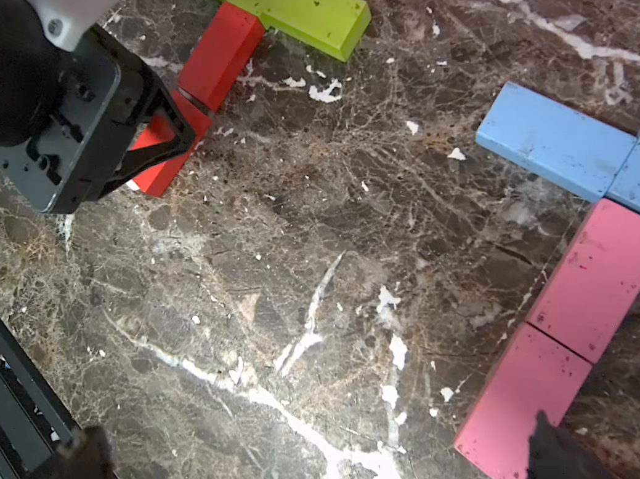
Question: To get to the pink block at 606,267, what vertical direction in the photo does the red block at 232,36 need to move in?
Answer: Down.

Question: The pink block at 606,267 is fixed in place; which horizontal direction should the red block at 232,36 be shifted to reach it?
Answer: Right.

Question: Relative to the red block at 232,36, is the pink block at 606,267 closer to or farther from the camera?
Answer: Closer.

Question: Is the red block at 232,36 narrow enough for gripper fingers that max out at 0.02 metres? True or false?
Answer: False.

